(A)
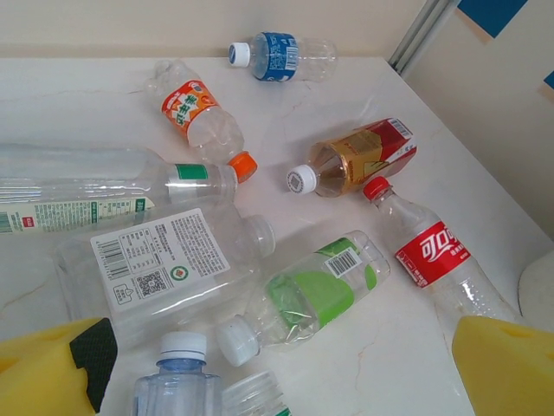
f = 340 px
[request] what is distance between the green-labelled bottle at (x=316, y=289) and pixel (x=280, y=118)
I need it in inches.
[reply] approx. 10.9 inches
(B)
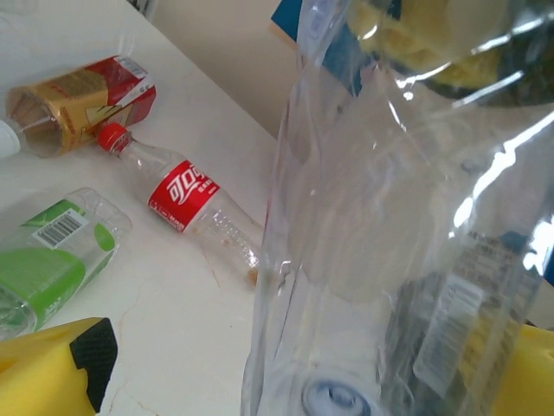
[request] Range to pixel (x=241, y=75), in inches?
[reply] approx. 25.9 inches
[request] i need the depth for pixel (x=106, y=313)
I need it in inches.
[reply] approx. 10.8 inches
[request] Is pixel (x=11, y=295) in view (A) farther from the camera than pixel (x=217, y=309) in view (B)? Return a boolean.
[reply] false
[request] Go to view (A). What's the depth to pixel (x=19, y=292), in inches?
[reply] approx. 9.8 inches
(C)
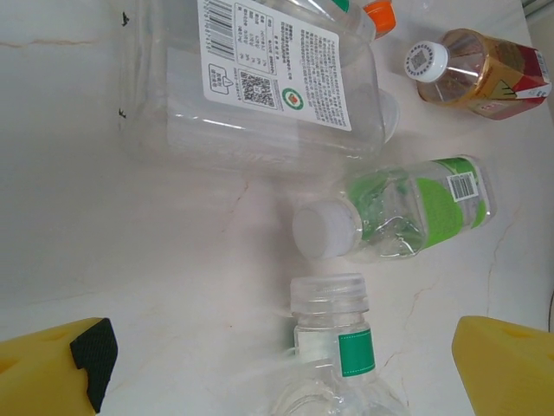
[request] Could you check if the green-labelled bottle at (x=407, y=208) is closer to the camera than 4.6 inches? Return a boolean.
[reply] false
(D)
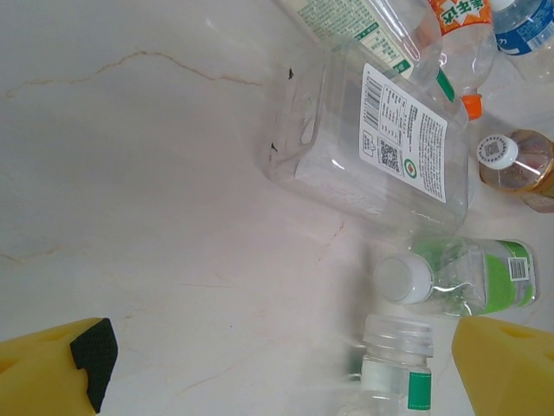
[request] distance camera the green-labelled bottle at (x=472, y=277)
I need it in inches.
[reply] approx. 8.9 inches
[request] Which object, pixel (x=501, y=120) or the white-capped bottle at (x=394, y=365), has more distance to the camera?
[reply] pixel (x=501, y=120)
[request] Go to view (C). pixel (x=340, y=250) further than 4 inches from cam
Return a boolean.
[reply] true
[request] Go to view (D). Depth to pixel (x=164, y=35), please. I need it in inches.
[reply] approx. 7.0 inches
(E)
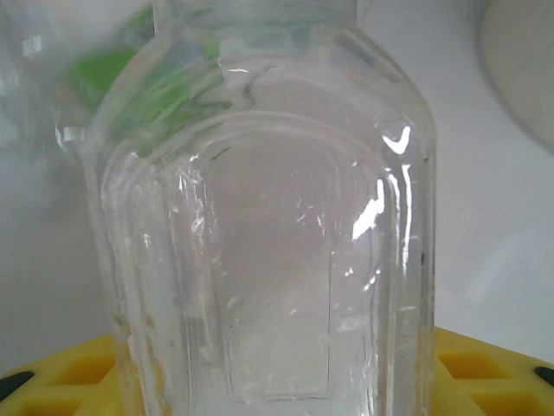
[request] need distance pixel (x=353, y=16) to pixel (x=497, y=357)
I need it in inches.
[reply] approx. 12.1 inches
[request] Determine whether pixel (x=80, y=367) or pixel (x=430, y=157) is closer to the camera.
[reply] pixel (x=80, y=367)
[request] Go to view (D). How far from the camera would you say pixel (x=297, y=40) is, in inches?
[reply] approx. 9.1 inches
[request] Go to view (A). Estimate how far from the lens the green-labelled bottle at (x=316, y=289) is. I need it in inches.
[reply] approx. 10.5 inches
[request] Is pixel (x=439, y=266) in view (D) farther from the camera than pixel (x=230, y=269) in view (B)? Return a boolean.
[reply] false
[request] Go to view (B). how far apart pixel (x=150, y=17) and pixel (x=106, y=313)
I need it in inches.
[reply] approx. 24.3 inches
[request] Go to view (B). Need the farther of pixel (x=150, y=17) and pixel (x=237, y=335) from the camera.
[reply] pixel (x=150, y=17)
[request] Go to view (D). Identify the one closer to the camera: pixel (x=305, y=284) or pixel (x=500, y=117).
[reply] pixel (x=305, y=284)
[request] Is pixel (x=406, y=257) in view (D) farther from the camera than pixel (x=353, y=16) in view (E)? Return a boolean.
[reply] false
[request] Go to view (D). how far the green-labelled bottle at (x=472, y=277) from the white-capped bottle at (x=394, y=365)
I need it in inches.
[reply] approx. 3.3 inches
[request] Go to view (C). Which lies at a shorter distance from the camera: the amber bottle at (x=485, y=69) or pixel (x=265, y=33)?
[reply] pixel (x=265, y=33)
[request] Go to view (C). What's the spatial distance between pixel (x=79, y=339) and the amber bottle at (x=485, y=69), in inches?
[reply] approx. 13.0 inches
